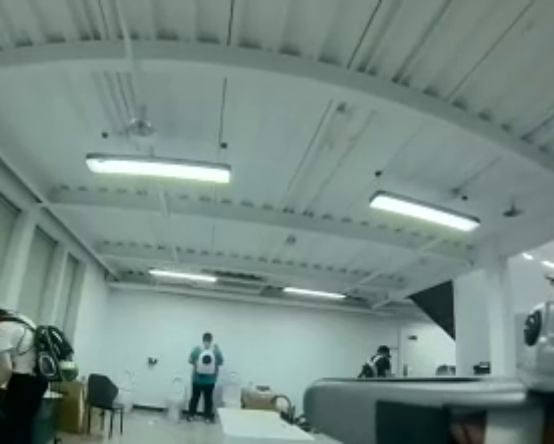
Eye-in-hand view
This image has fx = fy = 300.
what depth is pixel 386,240 at
A rough figure will do. Say it as you would aloud.

Three hundred forty-nine centimetres

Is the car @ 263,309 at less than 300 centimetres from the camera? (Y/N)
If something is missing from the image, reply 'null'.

null

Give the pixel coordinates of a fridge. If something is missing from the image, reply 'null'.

null

Work out how far the person @ 5,394 is from the camera's viewpoint. A rough figure will do. Say it as you would aloud. If something is missing from the image, reply 'null'.

One hundred twenty-two centimetres

